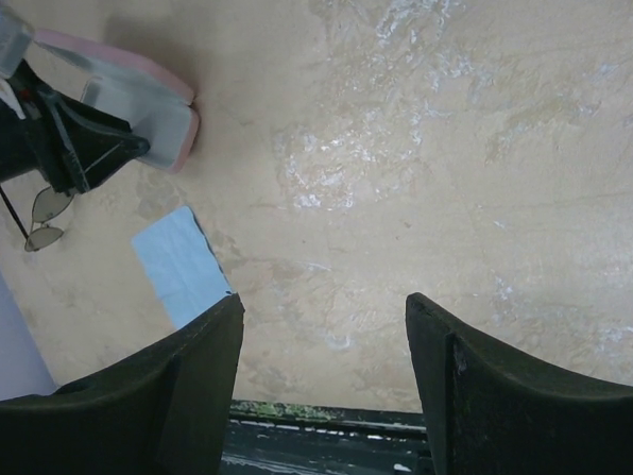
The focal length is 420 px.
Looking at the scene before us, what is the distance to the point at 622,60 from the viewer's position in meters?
0.244

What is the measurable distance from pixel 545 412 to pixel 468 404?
0.030 meters

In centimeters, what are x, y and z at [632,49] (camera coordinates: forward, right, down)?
(24.0, 18.4, -10.9)

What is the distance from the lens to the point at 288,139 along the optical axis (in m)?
0.379

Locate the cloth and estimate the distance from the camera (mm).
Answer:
[176, 259], 512 mm

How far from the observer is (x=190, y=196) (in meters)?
0.465

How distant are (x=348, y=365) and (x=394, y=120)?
0.243 meters

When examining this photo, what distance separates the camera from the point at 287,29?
347 mm

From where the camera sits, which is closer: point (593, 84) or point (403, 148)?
point (593, 84)

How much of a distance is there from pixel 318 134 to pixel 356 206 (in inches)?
2.76

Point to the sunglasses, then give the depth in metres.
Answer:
[49, 208], 0.560 metres

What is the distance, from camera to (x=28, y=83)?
328 millimetres

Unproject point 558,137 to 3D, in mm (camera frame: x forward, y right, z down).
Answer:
(272, 159, -66)

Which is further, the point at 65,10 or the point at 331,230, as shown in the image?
the point at 65,10

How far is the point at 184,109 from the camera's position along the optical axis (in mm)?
422

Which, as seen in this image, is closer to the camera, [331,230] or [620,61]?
[620,61]

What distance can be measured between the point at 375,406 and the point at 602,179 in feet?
0.956

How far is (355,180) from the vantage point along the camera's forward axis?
35.6 cm

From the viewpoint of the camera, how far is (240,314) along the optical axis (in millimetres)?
147
